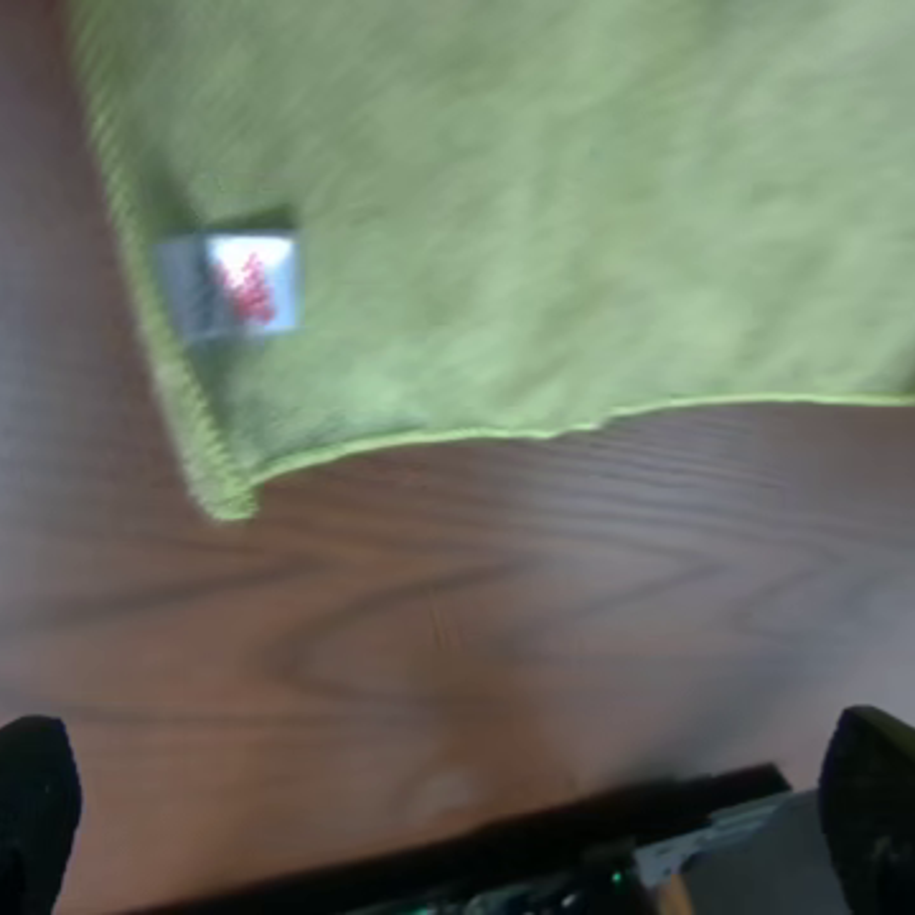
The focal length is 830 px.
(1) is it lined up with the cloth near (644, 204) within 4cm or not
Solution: No
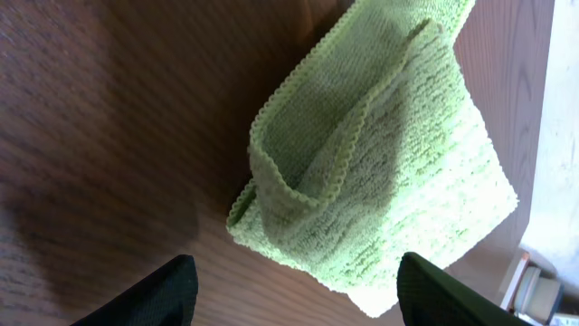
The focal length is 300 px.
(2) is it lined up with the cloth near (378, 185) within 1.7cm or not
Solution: No
